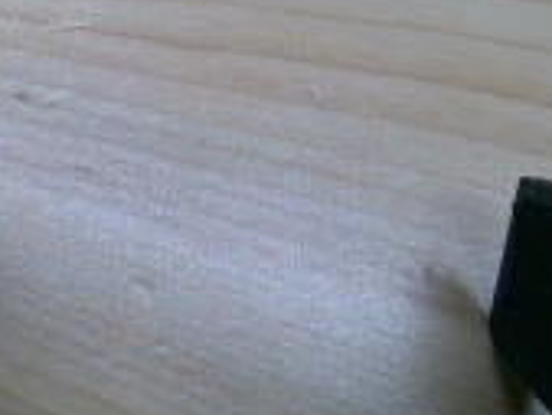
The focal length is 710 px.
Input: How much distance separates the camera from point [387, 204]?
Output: It's about 11.4 centimeters away.
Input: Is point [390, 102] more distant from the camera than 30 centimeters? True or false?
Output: false
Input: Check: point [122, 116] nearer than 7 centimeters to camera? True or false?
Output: false
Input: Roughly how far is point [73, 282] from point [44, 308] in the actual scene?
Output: roughly 0.6 centimeters
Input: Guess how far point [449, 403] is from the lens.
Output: About 10.3 centimeters.
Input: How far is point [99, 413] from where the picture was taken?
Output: Its depth is about 9.3 centimeters.
